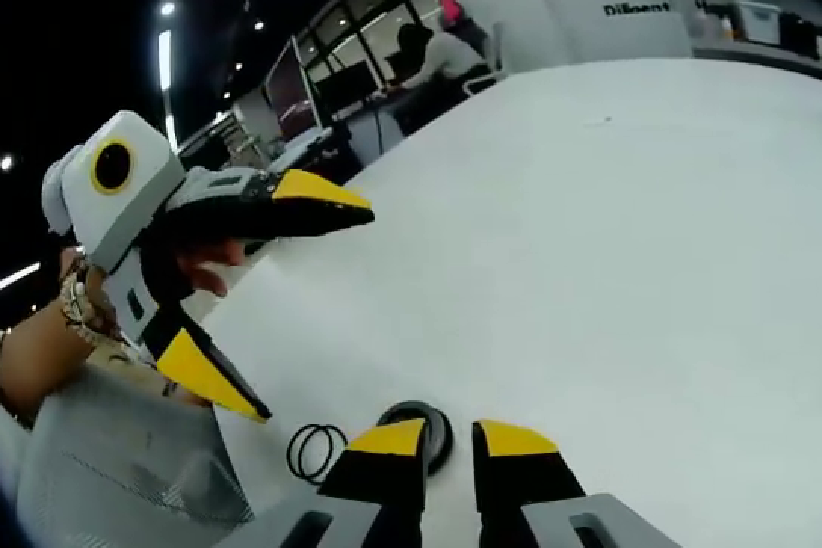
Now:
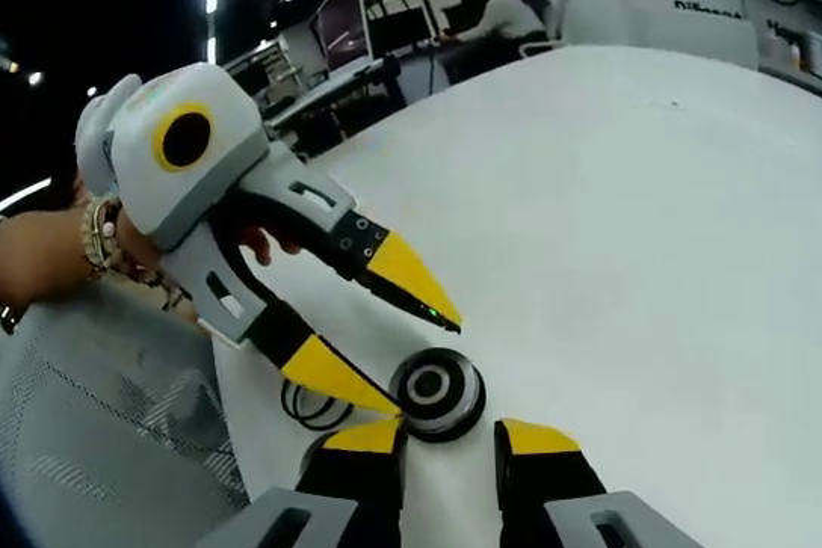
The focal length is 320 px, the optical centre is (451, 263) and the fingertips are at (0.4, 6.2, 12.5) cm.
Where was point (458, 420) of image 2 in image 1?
[430, 457]
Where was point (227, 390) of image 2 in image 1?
[238, 459]
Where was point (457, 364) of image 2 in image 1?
[425, 413]
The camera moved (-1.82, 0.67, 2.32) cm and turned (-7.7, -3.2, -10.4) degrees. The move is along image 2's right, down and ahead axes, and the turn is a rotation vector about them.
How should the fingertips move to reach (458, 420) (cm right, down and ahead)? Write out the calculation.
In image 1: (430, 457)
Lens distortion: too large to triangulate
Depth by eye: about 11.9 cm
Right of the camera: about 0.3 cm
Down from the camera: about 6.4 cm
From the fingertips = (right, down, depth) - fingertips = (0.3, 6.4, 11.9) - (0.4, 6.2, 12.5) = (-0.1, 0.2, -0.6) cm
Between the fingers? yes
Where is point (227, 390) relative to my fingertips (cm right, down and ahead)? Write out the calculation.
In image 1: (238, 459)
Lens distortion: too large to triangulate
Depth by eye: about 18.3 cm
Right of the camera: about -16.8 cm
Down from the camera: about 9.5 cm
From the fingertips = (right, down, depth) - fingertips = (-16.8, 9.5, 18.3) - (0.4, 6.2, 12.5) = (-17.2, 3.3, 5.8) cm
Between the fingers? no
